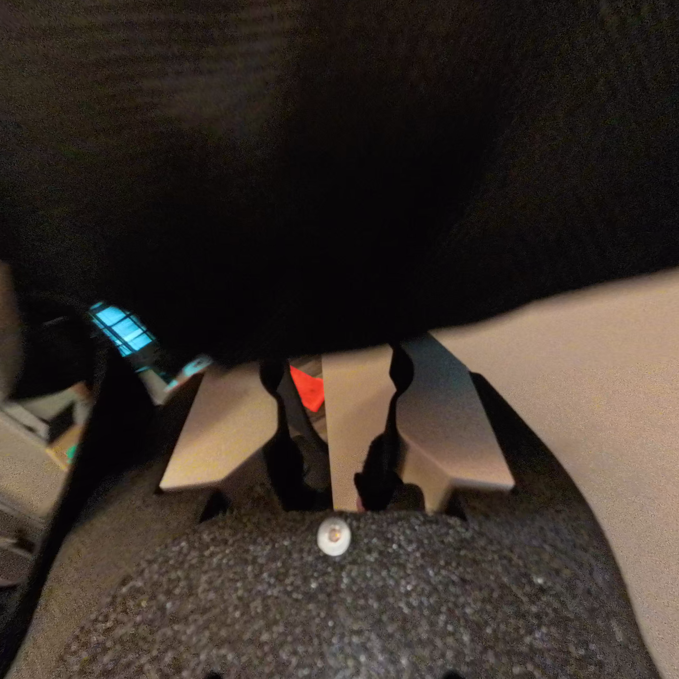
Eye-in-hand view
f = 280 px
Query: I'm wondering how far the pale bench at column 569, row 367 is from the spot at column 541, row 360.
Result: 2.5 cm
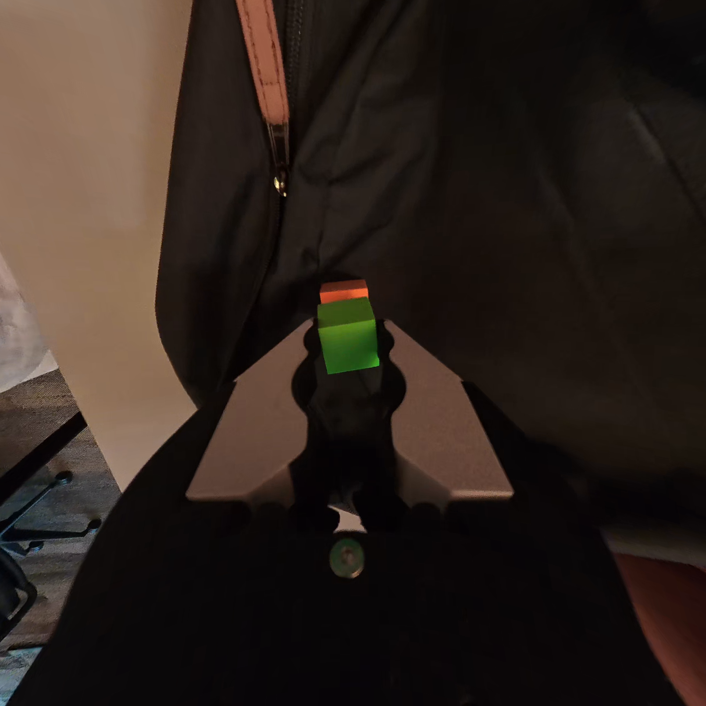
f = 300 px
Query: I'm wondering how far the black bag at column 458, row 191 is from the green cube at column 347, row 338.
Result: 8.5 cm
